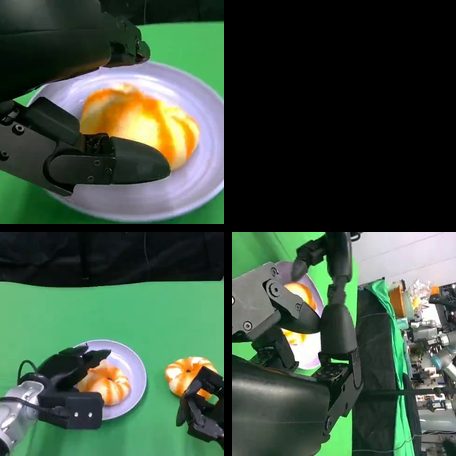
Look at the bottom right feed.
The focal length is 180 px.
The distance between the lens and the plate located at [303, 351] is 36 cm.
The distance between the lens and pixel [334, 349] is 13 cm.
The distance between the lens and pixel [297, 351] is 35 cm.
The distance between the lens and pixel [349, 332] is 13 cm.
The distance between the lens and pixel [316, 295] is 42 cm.
